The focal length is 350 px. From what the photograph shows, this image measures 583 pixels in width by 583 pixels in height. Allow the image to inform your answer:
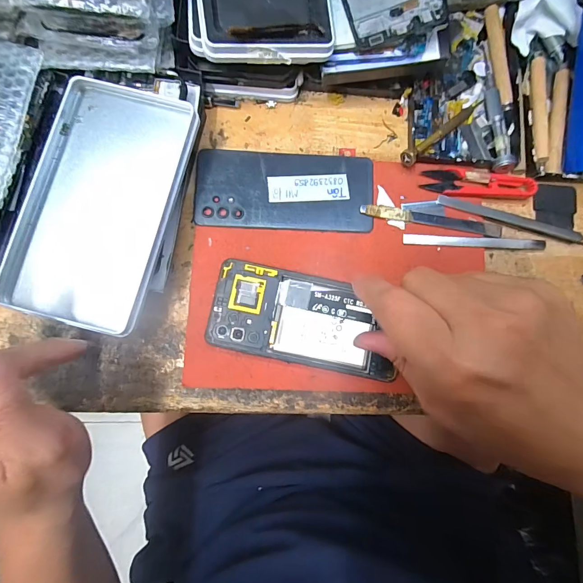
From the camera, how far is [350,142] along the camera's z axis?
0.32m

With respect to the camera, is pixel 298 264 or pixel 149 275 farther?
pixel 298 264

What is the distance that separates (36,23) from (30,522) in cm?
32.3

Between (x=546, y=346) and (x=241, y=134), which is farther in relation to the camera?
(x=241, y=134)

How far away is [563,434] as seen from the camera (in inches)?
6.10

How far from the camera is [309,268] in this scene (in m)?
0.30

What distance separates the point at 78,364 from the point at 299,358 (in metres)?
0.18

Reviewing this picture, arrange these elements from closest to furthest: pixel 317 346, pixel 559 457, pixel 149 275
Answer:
pixel 559 457 → pixel 149 275 → pixel 317 346

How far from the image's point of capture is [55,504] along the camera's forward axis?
0.20 m

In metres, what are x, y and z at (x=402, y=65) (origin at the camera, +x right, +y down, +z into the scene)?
(0.095, -0.193, 0.296)

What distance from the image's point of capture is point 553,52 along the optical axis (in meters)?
0.33

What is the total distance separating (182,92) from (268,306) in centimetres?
18.7

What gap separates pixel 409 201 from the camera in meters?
0.31

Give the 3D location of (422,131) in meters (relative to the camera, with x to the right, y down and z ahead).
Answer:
(0.120, -0.146, 0.318)

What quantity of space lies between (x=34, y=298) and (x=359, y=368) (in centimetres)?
25.4

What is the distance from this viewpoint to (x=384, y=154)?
1.065 ft

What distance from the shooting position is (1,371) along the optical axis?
0.544 ft

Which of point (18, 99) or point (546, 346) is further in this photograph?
point (18, 99)

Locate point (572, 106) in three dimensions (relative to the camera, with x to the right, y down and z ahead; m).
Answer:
(0.247, -0.163, 0.308)

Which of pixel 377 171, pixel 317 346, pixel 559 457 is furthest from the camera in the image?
pixel 377 171

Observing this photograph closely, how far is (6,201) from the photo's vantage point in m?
0.26

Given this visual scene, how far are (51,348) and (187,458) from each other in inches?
11.62

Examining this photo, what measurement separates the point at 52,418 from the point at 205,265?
0.15 meters
